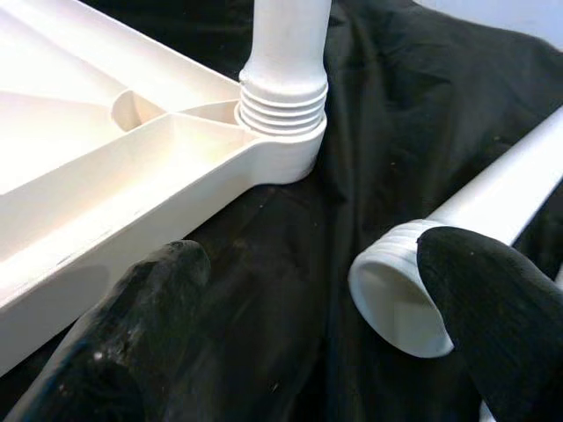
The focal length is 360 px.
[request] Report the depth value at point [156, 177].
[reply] The estimated depth of point [156, 177] from the camera is 185 millimetres.
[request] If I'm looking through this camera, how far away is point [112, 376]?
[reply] The depth of point [112, 376] is 56 millimetres.
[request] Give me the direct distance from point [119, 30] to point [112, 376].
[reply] Taking depth into account, point [119, 30] and point [112, 376] are 268 millimetres apart.
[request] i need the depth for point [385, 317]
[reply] The distance between the lens and point [385, 317] is 134 millimetres.
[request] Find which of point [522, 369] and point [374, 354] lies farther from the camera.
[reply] Comparing point [522, 369] with point [374, 354], the object at greater depth is point [374, 354].
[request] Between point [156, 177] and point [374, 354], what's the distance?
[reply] Point [156, 177] and point [374, 354] sit about 133 millimetres from each other.
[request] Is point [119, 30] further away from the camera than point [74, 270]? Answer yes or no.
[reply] Yes.
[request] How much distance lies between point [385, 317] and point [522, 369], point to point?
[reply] A string stretched from point [385, 317] to point [522, 369] would measure 74 millimetres.
